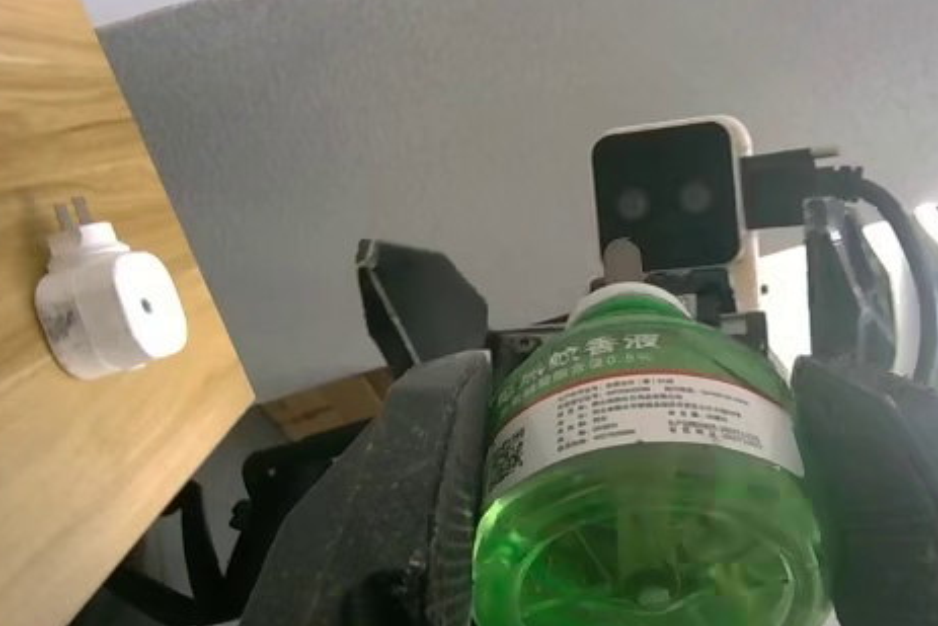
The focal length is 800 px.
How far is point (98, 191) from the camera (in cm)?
43.7
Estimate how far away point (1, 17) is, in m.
0.40
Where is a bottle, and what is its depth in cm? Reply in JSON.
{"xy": [647, 550], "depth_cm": 8.8}
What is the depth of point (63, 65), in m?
0.44
